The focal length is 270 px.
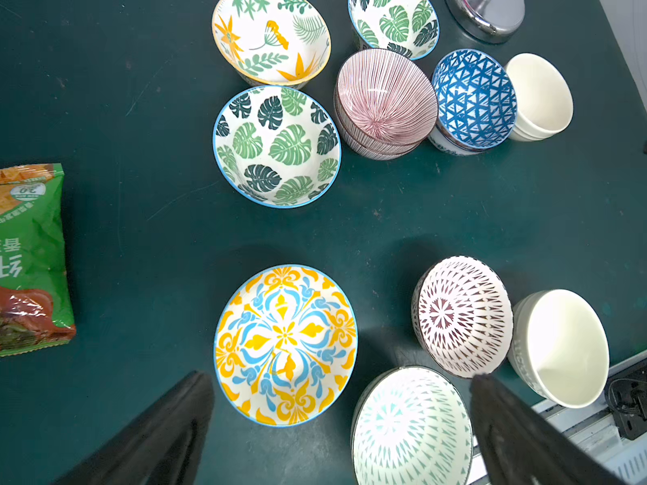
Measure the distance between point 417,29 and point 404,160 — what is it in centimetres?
16.7

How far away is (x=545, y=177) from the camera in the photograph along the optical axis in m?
0.39

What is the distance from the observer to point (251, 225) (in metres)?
0.30

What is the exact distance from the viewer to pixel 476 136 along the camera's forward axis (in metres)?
0.34

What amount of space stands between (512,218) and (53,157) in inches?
21.02

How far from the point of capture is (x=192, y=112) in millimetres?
307

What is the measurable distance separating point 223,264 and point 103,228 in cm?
11.1

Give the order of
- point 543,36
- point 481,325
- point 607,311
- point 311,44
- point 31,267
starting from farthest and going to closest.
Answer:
1. point 543,36
2. point 607,311
3. point 311,44
4. point 481,325
5. point 31,267

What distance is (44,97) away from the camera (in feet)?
0.92

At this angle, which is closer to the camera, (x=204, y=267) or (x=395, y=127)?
(x=204, y=267)

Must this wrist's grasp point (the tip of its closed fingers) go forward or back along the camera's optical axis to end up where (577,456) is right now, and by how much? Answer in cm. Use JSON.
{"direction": "back", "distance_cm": 3.9}

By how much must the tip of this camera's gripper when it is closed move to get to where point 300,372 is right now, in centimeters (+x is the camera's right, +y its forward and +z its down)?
(-2.8, 16.8, 6.8)

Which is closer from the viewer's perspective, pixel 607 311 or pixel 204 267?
pixel 204 267

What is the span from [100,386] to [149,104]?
0.845 ft

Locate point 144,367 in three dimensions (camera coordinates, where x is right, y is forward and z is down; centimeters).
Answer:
(-15.9, 25.8, 10.5)

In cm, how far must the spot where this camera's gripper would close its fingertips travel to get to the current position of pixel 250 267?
21.2

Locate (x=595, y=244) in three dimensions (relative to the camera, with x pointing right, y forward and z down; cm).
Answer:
(41.8, 39.0, 0.3)

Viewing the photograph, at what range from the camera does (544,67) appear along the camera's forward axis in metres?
0.34

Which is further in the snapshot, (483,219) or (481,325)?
(483,219)

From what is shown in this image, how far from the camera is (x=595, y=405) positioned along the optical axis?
34.1 cm

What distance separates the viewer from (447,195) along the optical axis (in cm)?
35.3

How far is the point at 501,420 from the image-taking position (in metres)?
0.07

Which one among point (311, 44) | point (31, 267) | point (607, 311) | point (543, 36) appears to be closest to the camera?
point (31, 267)

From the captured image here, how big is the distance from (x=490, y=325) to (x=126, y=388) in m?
0.36

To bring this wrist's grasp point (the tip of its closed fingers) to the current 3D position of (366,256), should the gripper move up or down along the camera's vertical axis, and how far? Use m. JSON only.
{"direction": "up", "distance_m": 0.033}

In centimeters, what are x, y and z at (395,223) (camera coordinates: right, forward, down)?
(9.0, 33.1, -2.2)

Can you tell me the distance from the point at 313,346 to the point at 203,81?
0.986ft
